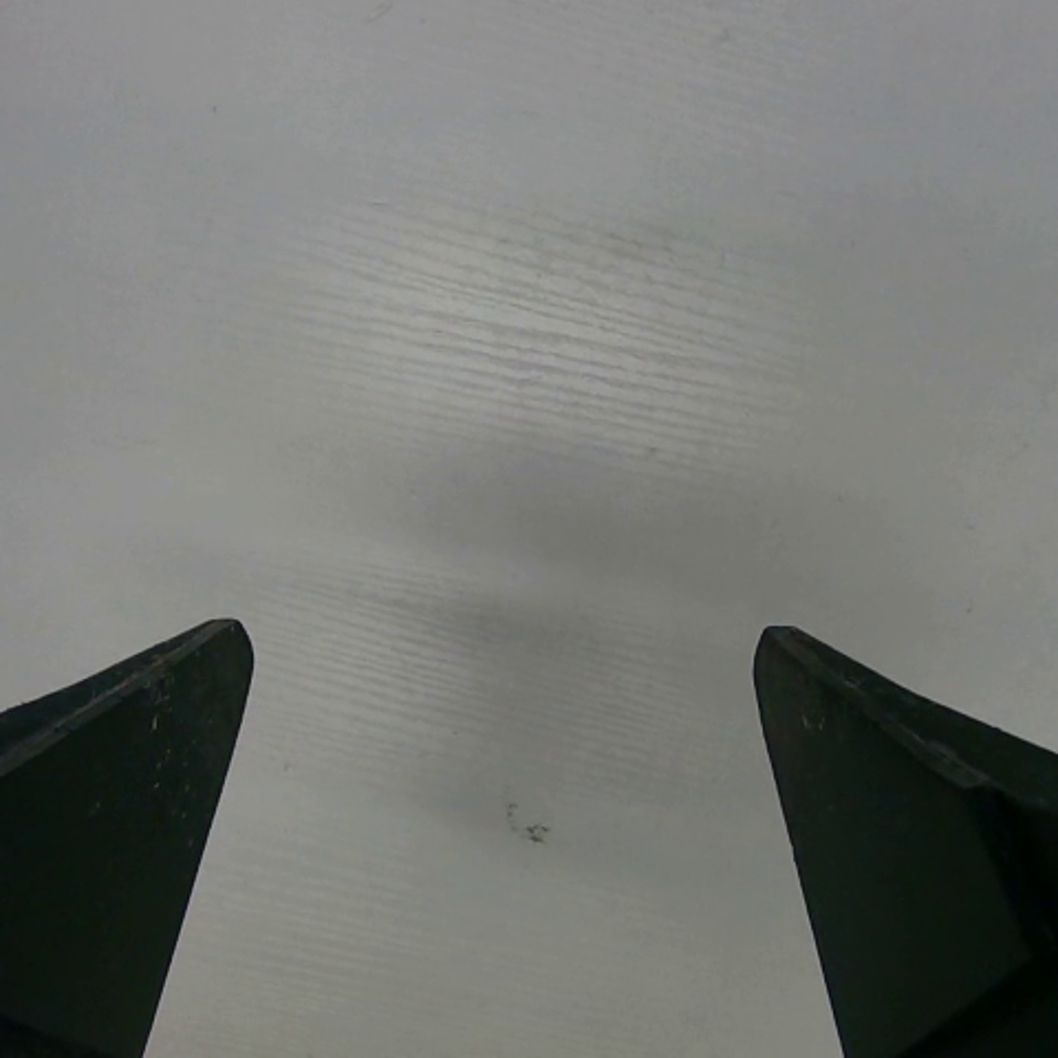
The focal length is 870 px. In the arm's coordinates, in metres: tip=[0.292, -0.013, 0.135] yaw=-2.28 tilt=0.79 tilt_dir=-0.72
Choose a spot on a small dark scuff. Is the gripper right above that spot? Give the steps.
Small dark scuff: pixel (527, 832)
Spot straight below the gripper: (512, 559)
Error right in the picture ≈ 0.005 m
Error up in the picture ≈ -0.090 m
Picture right, in the arm's axes = (cos(yaw), sin(yaw)) = (cos(-2.28), sin(-2.28)) = (-0.651, -0.759)
Picture up, in the arm's axes = (-sin(yaw), cos(yaw)) = (0.759, -0.651)
Move = error right × picture right + error up × picture up = 0.005 × (-0.651, -0.759) + (-0.090) × (0.759, -0.651) = (-0.072, 0.055) m
New position = tip + move = (0.292, -0.013) + (-0.072, 0.055) = (0.220, 0.042) m
Distance to move = √((-0.072)² + 0.055²) = 0.091 m
Lined up (within 0.02 m)? 0.091 ≥ 0.02, so no
